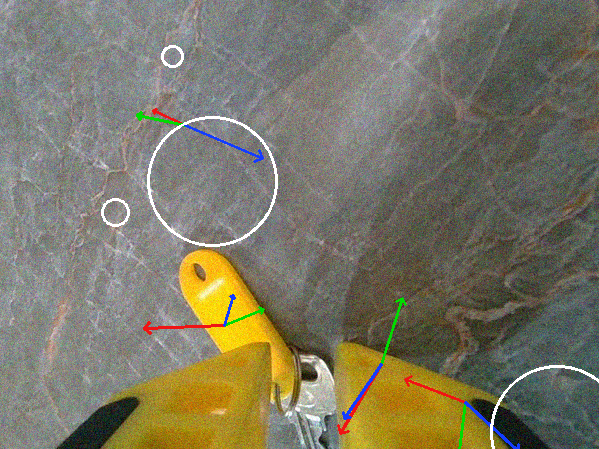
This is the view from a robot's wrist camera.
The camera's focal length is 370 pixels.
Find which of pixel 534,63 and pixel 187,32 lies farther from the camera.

Pixel 187,32

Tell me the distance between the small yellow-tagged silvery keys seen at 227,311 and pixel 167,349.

43 millimetres

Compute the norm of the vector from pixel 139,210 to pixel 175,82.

42 millimetres

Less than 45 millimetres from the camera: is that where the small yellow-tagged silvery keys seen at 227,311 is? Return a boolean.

False

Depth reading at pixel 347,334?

90 millimetres

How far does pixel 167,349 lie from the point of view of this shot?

129 millimetres

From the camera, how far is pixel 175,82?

89 millimetres

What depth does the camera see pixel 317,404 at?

101 millimetres

